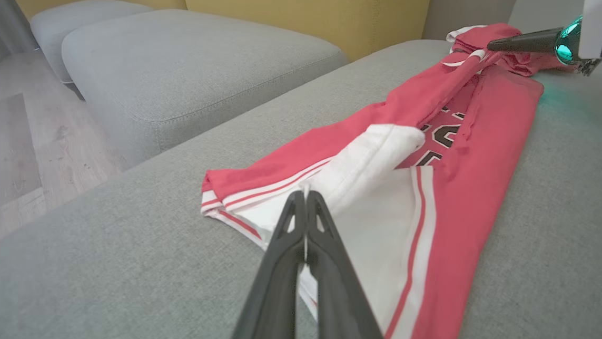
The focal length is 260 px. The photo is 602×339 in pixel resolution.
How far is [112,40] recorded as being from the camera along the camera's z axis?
0.759m

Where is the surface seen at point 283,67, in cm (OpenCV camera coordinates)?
(-3.8, -22.3, 56.8)

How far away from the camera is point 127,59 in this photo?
0.616 m

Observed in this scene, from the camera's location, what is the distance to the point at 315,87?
40.3cm

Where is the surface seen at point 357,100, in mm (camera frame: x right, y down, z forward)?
(75, -90, 339)

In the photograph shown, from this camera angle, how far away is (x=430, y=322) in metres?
0.130

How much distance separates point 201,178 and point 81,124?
127.7cm

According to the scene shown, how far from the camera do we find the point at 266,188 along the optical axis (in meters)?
0.198

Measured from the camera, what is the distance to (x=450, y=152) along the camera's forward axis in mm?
231

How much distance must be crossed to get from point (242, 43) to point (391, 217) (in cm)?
60.0

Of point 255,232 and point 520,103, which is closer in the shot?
point 255,232

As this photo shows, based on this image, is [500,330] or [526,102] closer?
[500,330]

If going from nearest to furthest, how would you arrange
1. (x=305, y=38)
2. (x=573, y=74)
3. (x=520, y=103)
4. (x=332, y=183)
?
(x=332, y=183), (x=520, y=103), (x=573, y=74), (x=305, y=38)

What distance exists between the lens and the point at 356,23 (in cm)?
68.0

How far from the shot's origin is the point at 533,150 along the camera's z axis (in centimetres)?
24.8

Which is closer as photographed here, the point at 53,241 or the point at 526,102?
the point at 53,241

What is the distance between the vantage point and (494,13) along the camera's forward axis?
2.317 ft

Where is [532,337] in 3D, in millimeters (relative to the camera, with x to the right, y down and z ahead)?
(132, 95, 133)

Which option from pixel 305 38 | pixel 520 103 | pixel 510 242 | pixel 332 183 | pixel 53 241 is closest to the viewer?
pixel 332 183

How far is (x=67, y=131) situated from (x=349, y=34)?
1.243 m

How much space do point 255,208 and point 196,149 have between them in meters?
0.148

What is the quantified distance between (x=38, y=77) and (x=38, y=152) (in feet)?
3.699

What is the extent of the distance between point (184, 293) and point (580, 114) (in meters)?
0.478
